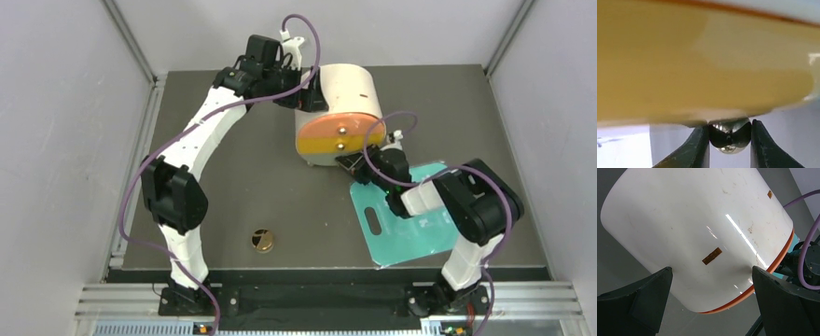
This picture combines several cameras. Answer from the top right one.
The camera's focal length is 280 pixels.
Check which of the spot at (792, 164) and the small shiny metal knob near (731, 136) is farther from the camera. the small shiny metal knob near (731, 136)
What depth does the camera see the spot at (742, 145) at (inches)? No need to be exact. 5 in, roughly.
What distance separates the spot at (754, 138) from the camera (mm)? The camera is 124 mm from the spot at (754, 138).
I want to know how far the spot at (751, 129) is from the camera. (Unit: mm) Roughly 133 mm from the viewpoint.
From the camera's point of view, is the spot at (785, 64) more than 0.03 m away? yes
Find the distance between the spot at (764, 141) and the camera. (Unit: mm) It's 109 mm away.
